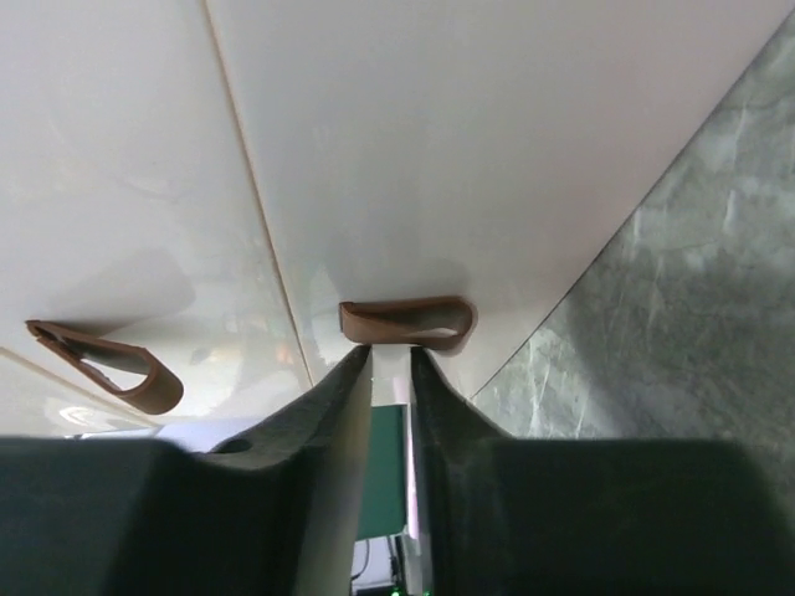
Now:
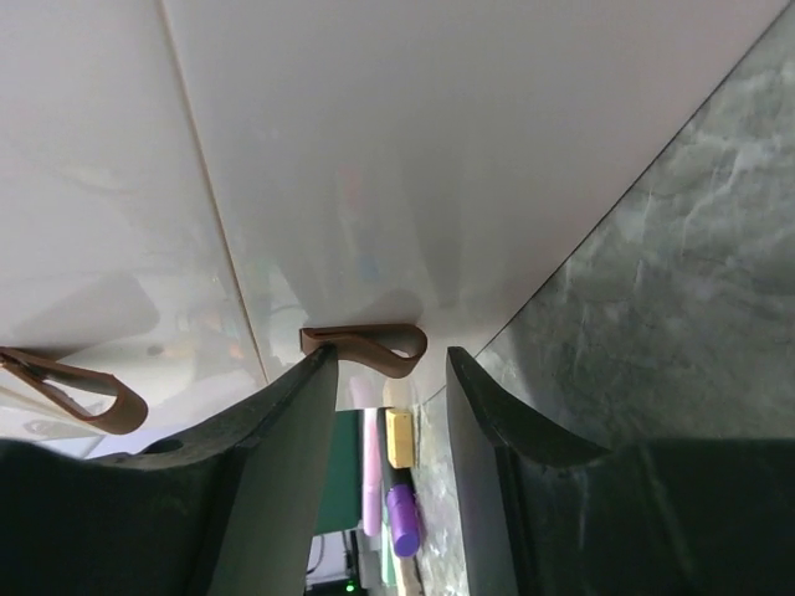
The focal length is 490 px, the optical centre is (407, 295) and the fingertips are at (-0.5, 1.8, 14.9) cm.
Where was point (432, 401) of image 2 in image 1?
[481, 393]
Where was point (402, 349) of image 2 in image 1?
[449, 327]
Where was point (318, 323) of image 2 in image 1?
[358, 298]
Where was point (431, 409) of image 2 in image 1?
[480, 400]
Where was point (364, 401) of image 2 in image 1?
[406, 395]
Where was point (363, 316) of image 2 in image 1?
[406, 290]
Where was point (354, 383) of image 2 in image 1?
[395, 374]
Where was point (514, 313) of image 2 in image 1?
[573, 282]
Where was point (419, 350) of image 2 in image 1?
[466, 327]
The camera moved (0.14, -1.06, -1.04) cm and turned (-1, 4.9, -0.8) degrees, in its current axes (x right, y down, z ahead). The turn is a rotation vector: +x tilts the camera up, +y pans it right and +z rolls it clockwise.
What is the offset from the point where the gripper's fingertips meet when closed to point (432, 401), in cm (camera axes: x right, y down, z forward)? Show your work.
In image 1: (481, 393)
Lens distortion: small
Without the rotation = (481, 393) rotated by (1, -4.9, 0.8) degrees = (437, 384)
Disparity in y = 384 - 401 = -17 px
Pixels from centre = 384 - 295 = 89 px
Depth = (focal length · move down - pixels from centre · move ahead) / disparity = (490 · (-1.06) - 89 · (-1.04)) / (-17) = (-519.4 - (-92.56)) / (-17) = -426.84 / (-17) = 25.1 cm
Right of the camera = (x - centre x) · depth / focal length = (432 - 407) · 25.1 / 490 = 1.3 cm
Down from the camera = (y - centre y) · depth / focal length = (401 - 295) · 25.1 / 490 = 5.4 cm
From the fingertips = (right, down, depth) - fingertips = (1.3, 5.4, 25.1) - (-0.5, 1.8, 14.9) = (1.8, 3.6, 10.2) cm
Between the fingers? no
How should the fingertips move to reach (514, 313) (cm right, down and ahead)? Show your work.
In image 1: (573, 282)
Lens distortion: small
Without the rotation = (573, 282) rotated by (1, -4.9, 0.8) degrees = (528, 276)
Disparity in y = 276 - 313 = -37 px
Pixels from centre = 276 - 295 = -19 px
Depth = (focal length · move down - pixels from centre · move ahead) / disparity = (490 · (-1.06) - (-19) · (-1.04)) / (-37) = (-519.4 - 19.76) / (-37) = -539.16 / (-37) = 14.6 cm
Right of the camera = (x - centre x) · depth / focal length = (514 - 407) · 14.6 / 490 = 3.2 cm
Down from the camera = (y - centre y) · depth / focal length = (313 - 295) · 14.6 / 490 = 0.5 cm
From the fingertips = (right, down, depth) - fingertips = (3.2, 0.5, 14.6) - (-0.5, 1.8, 14.9) = (3.7, -1.3, -0.3) cm
Between the fingers? maybe
